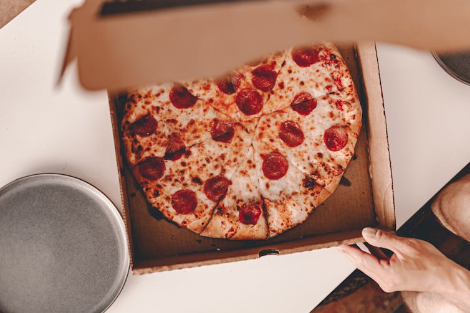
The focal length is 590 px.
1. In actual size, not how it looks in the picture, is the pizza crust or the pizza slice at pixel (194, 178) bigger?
the pizza crust
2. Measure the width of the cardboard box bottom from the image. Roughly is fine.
38cm
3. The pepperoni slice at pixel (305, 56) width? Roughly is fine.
4cm
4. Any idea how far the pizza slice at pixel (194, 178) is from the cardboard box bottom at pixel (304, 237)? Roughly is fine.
18cm
